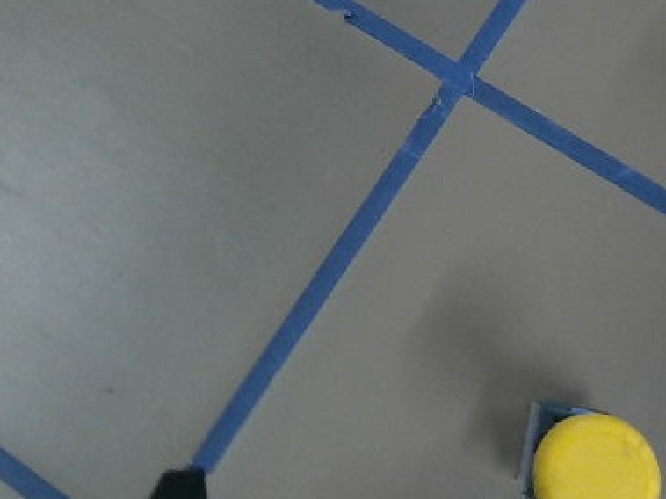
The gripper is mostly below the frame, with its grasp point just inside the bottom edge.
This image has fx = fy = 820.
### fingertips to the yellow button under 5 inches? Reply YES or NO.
YES.

